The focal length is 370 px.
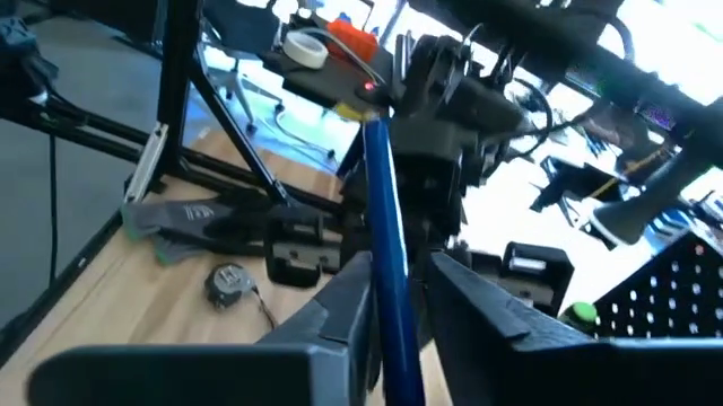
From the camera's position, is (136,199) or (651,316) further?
(136,199)

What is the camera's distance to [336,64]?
107.4 centimetres

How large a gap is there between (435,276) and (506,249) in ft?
0.442

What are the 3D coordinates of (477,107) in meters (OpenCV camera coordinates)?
(0.075, -0.067, 0.251)

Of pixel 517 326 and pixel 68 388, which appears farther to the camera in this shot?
pixel 517 326

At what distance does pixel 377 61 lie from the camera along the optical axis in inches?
47.26

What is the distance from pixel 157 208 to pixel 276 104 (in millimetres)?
1963

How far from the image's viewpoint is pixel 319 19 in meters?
1.133

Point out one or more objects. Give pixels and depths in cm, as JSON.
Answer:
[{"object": "blue handle", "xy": [389, 265], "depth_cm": 9.4}]

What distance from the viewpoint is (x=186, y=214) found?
1.987 feet

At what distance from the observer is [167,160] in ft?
2.145

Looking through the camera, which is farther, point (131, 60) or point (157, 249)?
point (131, 60)

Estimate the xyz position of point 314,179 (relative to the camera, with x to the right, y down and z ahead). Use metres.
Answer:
(-0.125, -0.058, 0.854)

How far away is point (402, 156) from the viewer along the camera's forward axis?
20.3 cm

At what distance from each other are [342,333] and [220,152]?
0.788 meters

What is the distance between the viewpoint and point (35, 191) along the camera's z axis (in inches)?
54.94

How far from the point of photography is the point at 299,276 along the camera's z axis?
0.248m

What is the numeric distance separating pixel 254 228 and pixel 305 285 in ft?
1.387
